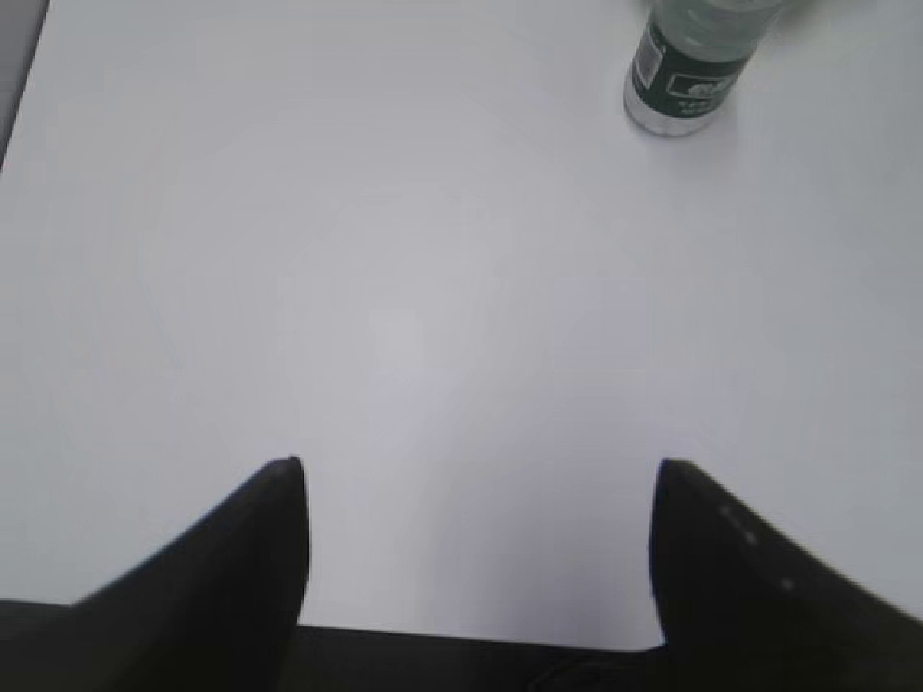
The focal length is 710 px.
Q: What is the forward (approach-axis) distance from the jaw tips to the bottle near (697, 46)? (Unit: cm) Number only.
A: 28.6
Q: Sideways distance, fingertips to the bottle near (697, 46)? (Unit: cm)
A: right by 11.5
